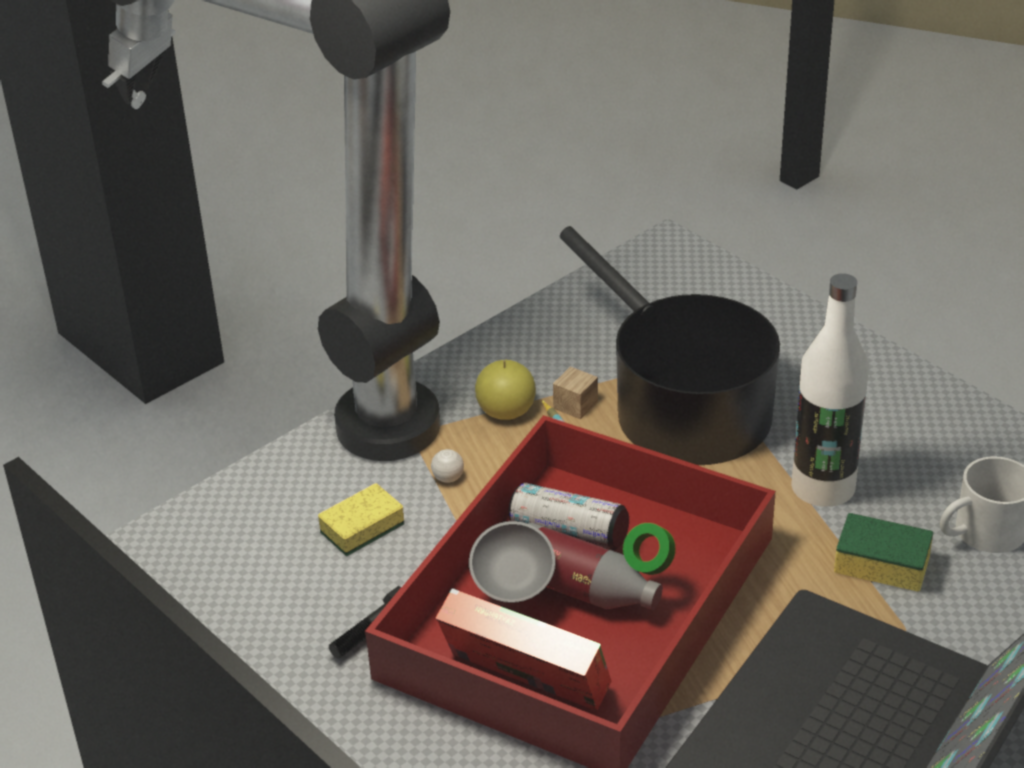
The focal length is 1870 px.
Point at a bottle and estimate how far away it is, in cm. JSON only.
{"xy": [597, 574], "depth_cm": 205.7}
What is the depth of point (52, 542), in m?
2.065
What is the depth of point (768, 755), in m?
1.913
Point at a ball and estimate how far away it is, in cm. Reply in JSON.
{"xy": [447, 466], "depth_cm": 224.5}
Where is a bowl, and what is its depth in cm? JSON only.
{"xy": [512, 561], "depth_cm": 208.4}
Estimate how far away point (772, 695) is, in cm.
197.5
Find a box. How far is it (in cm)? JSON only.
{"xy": [525, 649], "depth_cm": 193.7}
